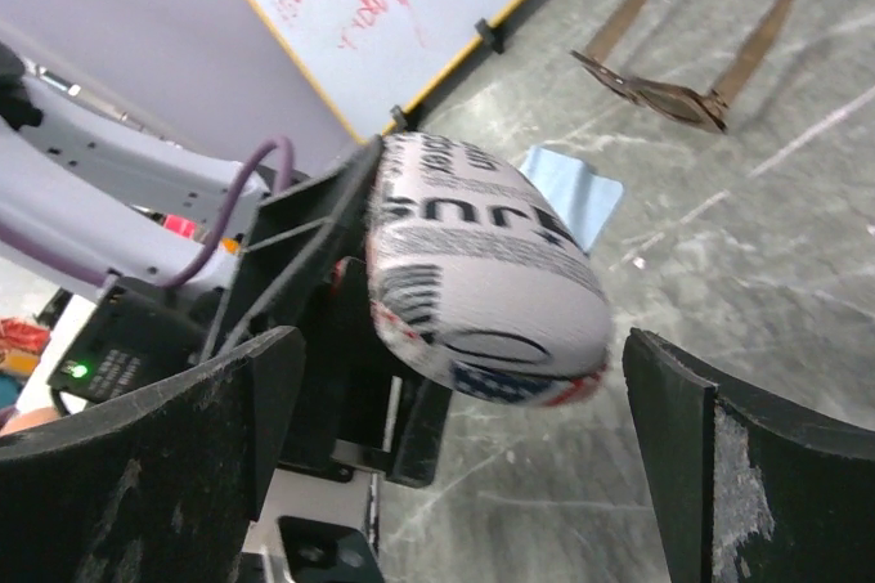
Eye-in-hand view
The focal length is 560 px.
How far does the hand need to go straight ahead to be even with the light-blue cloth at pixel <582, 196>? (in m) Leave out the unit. 0.221
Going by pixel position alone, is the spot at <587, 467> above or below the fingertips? below
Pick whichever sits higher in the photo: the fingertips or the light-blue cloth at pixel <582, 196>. the light-blue cloth at pixel <582, 196>
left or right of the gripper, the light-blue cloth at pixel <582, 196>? right
